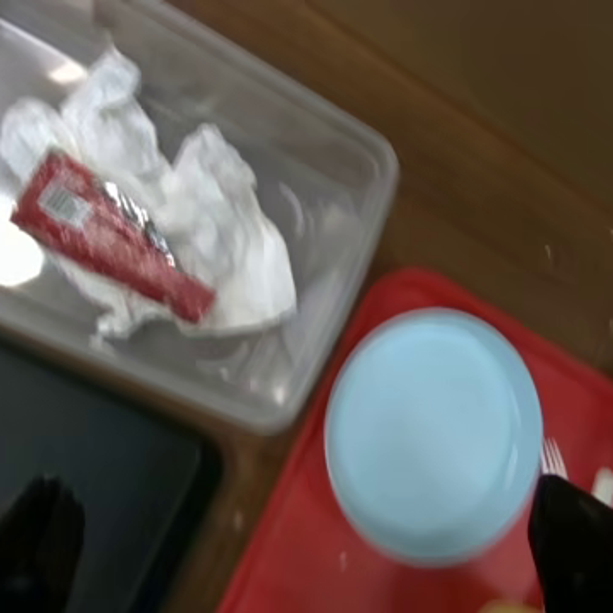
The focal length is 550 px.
Query: Horizontal centring check: should the light blue plate located at x=435, y=419 move left or right, with the camera held still?
Result: left
Query: Keeping the red wrapper still, would the gripper need to go left to be in line with it? Return a boolean.
Result: true
Query: If the robot picked up the red wrapper and carried it over to the light blue plate located at x=435, y=419, would it move up or down in the image?
Result: down
